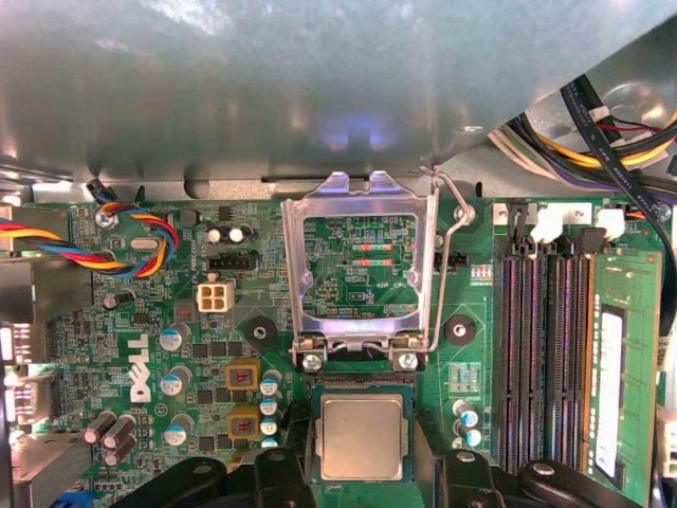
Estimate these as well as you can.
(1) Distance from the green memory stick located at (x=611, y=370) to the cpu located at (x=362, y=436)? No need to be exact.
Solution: ~87 millimetres.
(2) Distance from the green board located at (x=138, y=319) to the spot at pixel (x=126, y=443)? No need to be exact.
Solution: ~47 millimetres.
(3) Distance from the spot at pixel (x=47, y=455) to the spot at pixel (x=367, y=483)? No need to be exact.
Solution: ~114 millimetres.
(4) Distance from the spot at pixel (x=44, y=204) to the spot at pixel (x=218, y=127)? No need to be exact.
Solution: ~110 millimetres.
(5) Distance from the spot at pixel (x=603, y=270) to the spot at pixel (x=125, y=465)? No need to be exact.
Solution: ~191 millimetres.
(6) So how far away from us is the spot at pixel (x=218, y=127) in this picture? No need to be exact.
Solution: ~84 millimetres.
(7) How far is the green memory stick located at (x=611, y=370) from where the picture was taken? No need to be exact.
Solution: ~138 millimetres.
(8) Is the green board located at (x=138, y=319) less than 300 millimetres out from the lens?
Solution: Yep.
